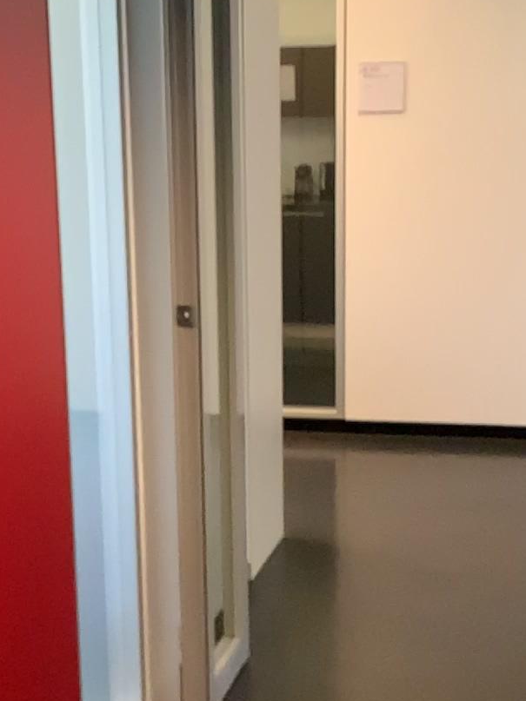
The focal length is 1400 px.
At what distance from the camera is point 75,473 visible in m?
3.33

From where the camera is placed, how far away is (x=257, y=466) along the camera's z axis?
4.68 m

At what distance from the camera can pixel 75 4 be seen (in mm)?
3105

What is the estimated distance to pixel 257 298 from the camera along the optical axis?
15.2ft

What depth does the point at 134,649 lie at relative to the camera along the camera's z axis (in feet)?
11.2

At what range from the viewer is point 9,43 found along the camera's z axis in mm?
2529

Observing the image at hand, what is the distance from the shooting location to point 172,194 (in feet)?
10.8

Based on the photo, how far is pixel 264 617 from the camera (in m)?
4.29

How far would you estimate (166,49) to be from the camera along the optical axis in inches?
127
